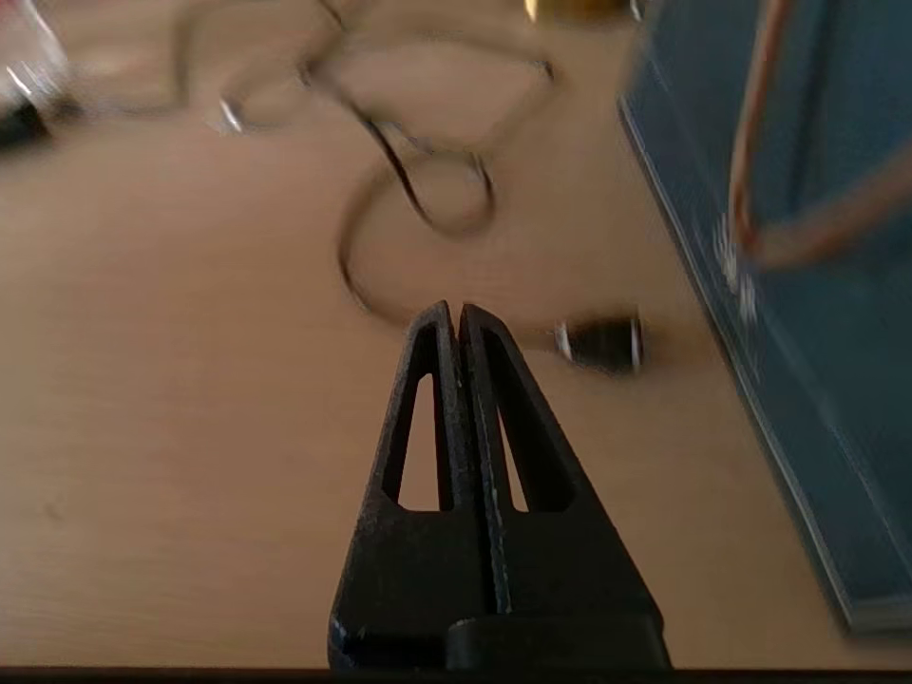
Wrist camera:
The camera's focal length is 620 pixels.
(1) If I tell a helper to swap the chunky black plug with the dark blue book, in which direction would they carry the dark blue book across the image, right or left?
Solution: left
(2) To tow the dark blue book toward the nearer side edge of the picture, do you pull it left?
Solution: no
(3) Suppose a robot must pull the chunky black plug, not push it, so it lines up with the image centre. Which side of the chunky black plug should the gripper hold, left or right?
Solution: left
